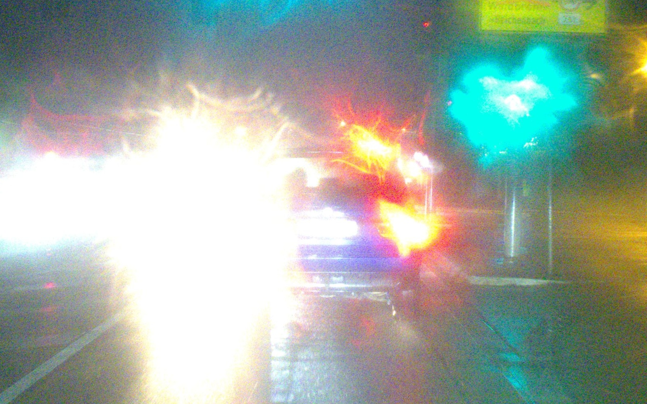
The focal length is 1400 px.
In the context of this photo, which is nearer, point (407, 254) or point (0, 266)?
point (407, 254)

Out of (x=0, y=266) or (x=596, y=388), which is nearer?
(x=596, y=388)

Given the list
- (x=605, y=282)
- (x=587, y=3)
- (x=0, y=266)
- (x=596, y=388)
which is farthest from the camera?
(x=587, y=3)

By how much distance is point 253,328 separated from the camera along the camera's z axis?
41.4 feet

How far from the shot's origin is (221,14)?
113ft

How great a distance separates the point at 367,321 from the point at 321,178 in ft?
4.36

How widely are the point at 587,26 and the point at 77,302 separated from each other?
10.7 m

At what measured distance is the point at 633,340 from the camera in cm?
1280

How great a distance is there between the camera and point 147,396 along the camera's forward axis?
9.21 meters

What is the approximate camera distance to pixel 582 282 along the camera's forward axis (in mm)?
18507

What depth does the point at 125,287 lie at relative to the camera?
1739 cm

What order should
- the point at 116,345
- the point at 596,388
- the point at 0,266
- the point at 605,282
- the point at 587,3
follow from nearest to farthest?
1. the point at 596,388
2. the point at 116,345
3. the point at 605,282
4. the point at 0,266
5. the point at 587,3

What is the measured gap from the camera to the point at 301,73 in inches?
490

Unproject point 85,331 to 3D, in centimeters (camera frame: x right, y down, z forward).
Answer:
(-219, 118, 1294)

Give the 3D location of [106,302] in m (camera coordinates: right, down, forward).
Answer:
(-2.39, 1.10, 15.51)

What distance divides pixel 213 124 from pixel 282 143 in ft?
2.07

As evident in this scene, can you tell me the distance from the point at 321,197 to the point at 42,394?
11.9 feet

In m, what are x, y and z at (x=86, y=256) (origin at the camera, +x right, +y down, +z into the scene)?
(-3.91, 0.90, 23.26)

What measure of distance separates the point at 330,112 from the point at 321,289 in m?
1.57

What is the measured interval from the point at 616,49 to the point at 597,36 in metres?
0.38

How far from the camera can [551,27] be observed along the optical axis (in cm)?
2268

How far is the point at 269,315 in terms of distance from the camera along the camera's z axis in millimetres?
12489

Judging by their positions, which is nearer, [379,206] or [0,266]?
[379,206]
